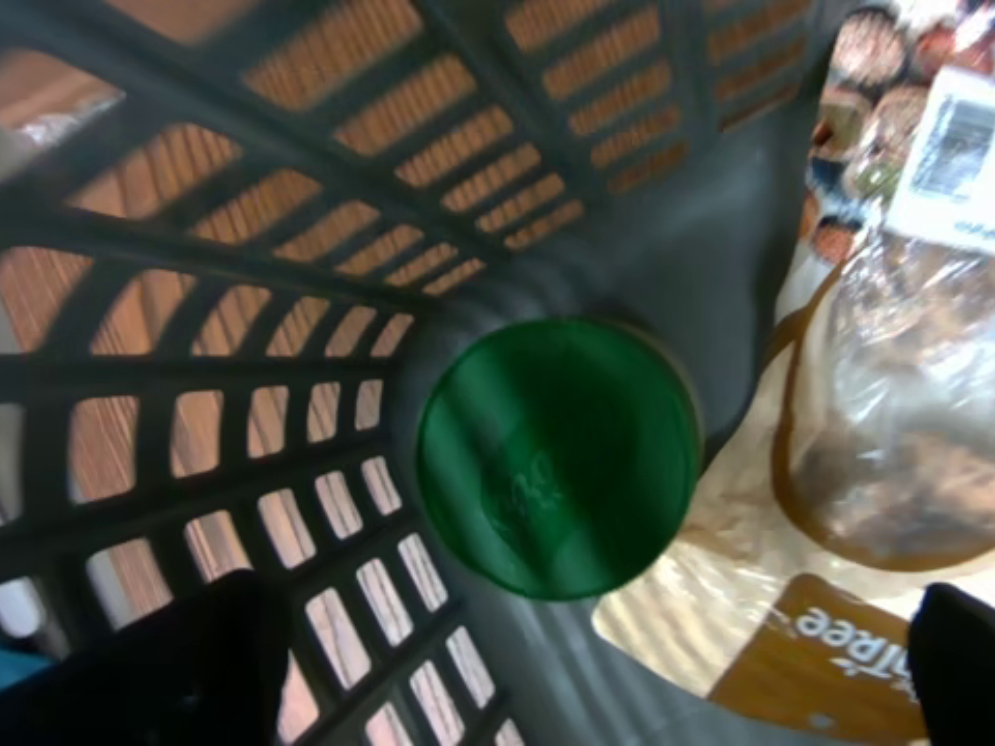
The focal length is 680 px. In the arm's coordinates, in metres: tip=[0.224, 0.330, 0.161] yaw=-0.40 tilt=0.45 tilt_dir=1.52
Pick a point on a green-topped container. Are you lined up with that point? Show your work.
Green-topped container: at (560, 427)
Going straight down, the gripper lands at: (630, 516)
Offset right in the image ≈ -0.016 m
Offset up in the image ≈ 0.019 m
Image right, in the arm's axes = (cos(yaw), sin(yaw)) = (cos(-0.40), sin(-0.40)) = (0.921, -0.389)
Image up, in the arm's axes = (-sin(yaw), cos(yaw)) = (0.389, 0.921)
Move = offset right × image right + offset up × image up = -0.016 × (0.921, -0.389) + 0.019 × (0.389, 0.921) = (-0.007, 0.024) m
Goal = tip + move = (0.224, 0.330) + (-0.007, 0.024) = (0.217, 0.354) m
Distance to move = √((-0.007)² + 0.024²) = 0.025 m
Lined up (within 0.02 m)? 0.025 ≥ 0.02, so no
